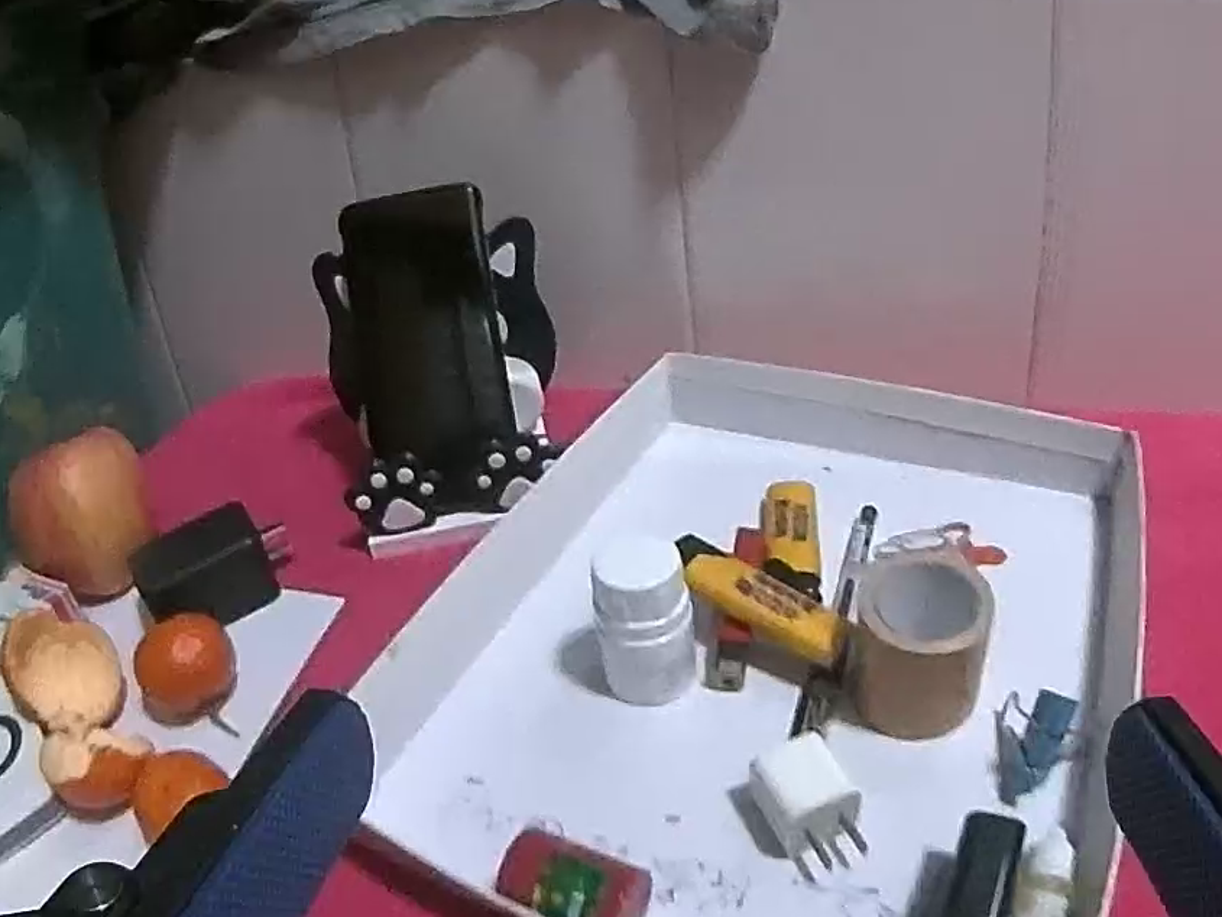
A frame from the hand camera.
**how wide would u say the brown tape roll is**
The brown tape roll: about 4.8 centimeters.

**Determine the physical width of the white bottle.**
3.4 centimeters

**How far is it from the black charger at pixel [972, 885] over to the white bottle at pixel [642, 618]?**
Roughly 14.1 centimeters in a straight line.

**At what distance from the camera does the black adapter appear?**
34.4 centimeters or so.

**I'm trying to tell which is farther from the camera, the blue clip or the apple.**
Looks like the apple.

